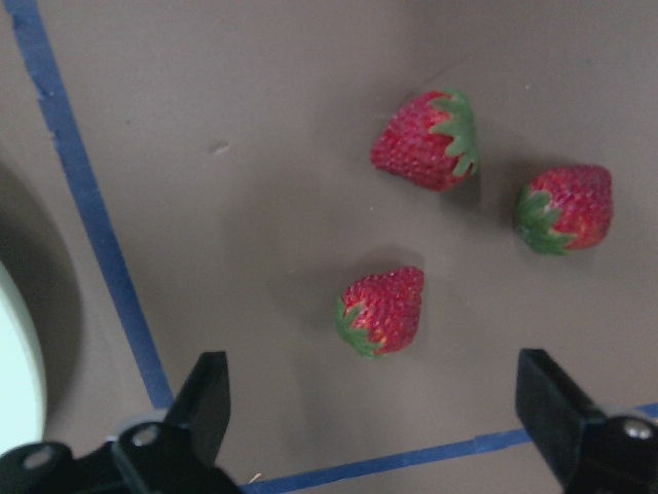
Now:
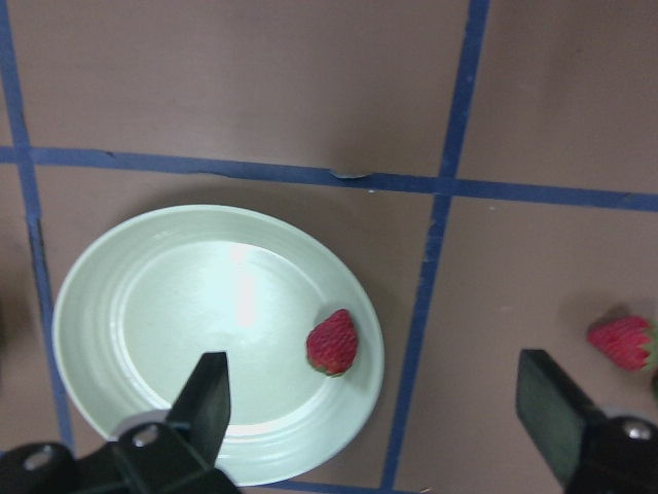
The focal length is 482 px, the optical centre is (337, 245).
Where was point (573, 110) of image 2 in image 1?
out of view
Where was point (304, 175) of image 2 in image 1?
out of view
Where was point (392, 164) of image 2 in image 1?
out of view
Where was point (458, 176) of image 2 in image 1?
out of view
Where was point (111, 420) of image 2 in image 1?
out of view
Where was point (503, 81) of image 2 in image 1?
out of view
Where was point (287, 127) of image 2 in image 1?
out of view
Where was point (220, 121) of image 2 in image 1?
out of view
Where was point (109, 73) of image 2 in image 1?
out of view
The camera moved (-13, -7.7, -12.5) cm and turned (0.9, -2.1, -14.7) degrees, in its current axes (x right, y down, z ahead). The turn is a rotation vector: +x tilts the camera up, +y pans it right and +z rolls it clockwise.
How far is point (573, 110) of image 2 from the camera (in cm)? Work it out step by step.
Same point in image 1: out of view, so can't triangulate
Depth by eye: about 25.0 cm
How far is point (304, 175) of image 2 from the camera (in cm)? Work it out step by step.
Same point in image 1: out of view, so can't triangulate
Depth by eye: about 26.9 cm
